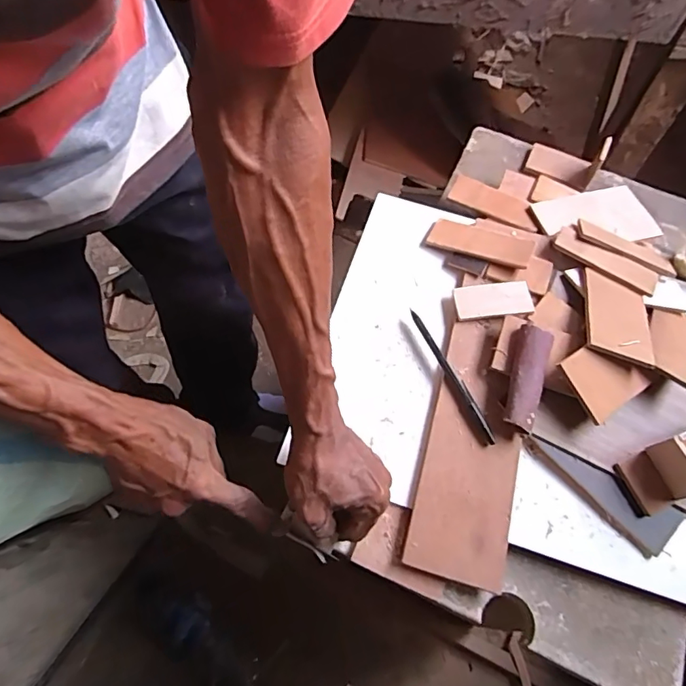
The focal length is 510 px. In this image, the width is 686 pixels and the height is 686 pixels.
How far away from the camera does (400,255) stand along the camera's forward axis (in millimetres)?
566

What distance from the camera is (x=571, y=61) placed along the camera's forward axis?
5.602ft

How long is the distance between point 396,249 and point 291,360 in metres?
0.258

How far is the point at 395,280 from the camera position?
0.552m

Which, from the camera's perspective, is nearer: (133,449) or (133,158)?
(133,449)

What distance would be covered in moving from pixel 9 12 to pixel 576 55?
1962 mm

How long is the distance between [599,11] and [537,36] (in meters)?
1.070

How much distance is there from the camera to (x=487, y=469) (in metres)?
0.459

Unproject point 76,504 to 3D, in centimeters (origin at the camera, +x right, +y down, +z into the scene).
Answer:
(-46.2, 28.0, 87.3)

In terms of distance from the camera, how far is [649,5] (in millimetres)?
788

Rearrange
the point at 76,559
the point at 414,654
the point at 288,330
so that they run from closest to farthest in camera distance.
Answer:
the point at 288,330
the point at 76,559
the point at 414,654

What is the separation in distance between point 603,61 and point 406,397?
5.713 ft

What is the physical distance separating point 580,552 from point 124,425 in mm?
387

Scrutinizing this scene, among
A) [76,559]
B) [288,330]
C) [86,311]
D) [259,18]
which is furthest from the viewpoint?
[76,559]

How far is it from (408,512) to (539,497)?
119mm

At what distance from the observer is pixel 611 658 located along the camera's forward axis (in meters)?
0.414

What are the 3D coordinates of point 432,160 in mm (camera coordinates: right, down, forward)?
(223, -456, 1267)

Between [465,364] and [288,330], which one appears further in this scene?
[465,364]

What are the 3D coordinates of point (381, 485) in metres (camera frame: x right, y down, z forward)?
(0.030, 0.111, 0.396)

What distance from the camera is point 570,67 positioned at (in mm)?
1716

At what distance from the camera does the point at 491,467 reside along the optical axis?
1.509ft

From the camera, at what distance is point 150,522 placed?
934mm

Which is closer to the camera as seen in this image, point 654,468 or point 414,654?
point 654,468
